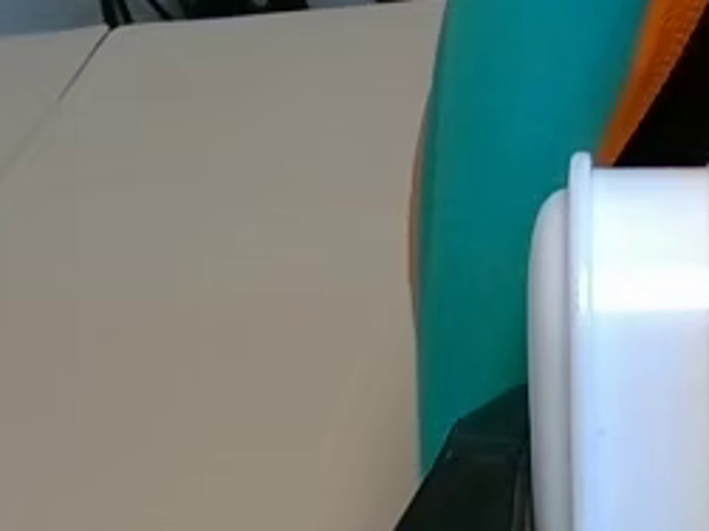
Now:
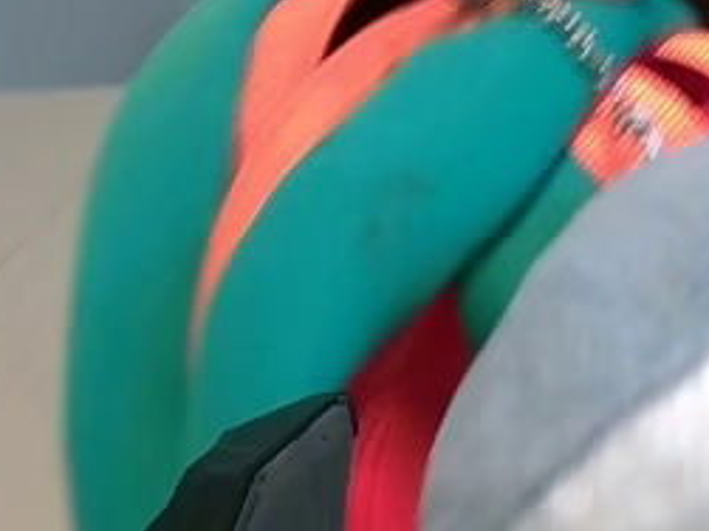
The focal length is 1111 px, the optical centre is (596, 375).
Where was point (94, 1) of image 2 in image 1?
out of view
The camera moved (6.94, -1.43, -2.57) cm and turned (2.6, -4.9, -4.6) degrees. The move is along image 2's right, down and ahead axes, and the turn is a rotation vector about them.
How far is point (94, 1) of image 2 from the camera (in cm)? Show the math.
Same point in image 1: out of view, so can't triangulate
Depth by eye ~ 212.5 cm
